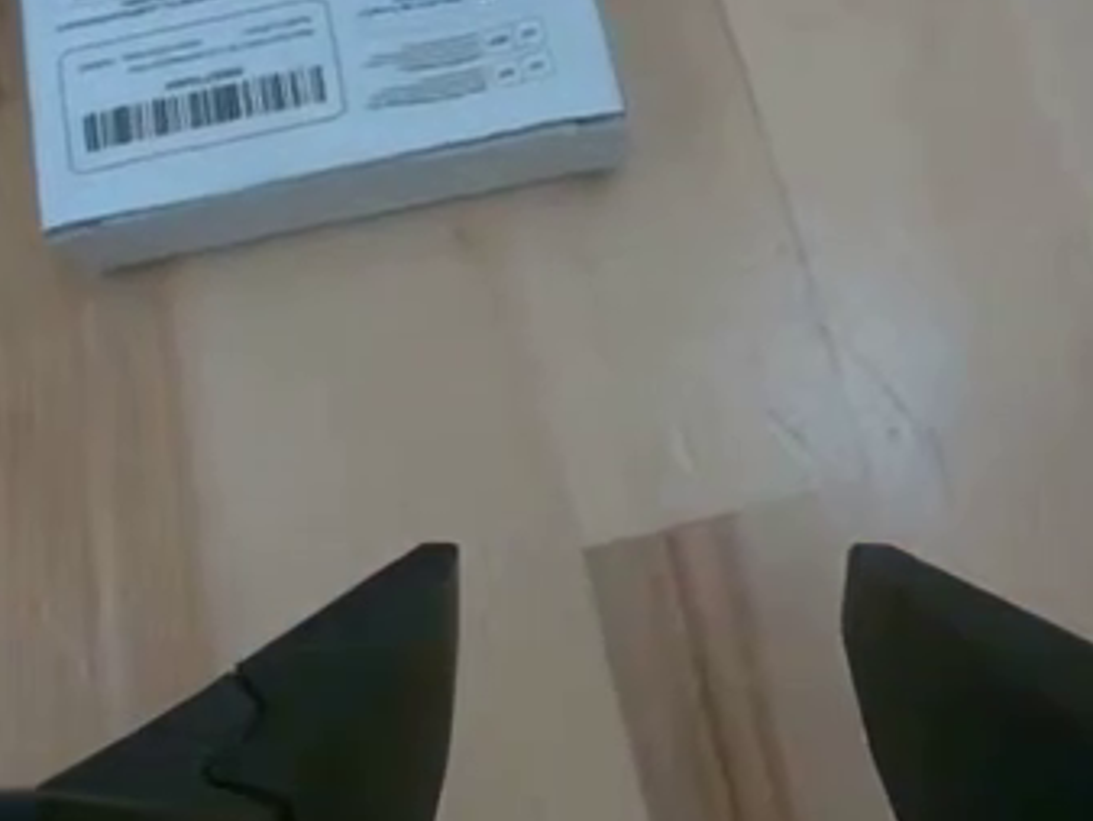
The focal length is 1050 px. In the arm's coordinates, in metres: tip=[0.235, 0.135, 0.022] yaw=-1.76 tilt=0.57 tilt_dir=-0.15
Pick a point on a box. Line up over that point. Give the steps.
Box: pixel (318, 50)
Where the gripper would land: (638, 593)
Error right in the picture ≈ -0.046 m
Error up in the picture ≈ 0.078 m
Picture right, in the arm's axes = (cos(yaw), sin(yaw)) = (cos(-1.76), sin(-1.76)) = (-0.188, -0.982)
Picture up, in the arm's axes = (-sin(yaw), cos(yaw)) = (0.982, -0.188)
Move = error right × picture right + error up × picture up = -0.046 × (-0.188, -0.982) + 0.078 × (0.982, -0.188) = (0.085, 0.031) m
Goal = tip + move = (0.235, 0.135) + (0.085, 0.031) = (0.320, 0.166) m
Distance to move = √(0.085² + 0.031²) = 0.090 m
Lined up before moving (within 0.02 m)? 0.090 ≥ 0.02, so no
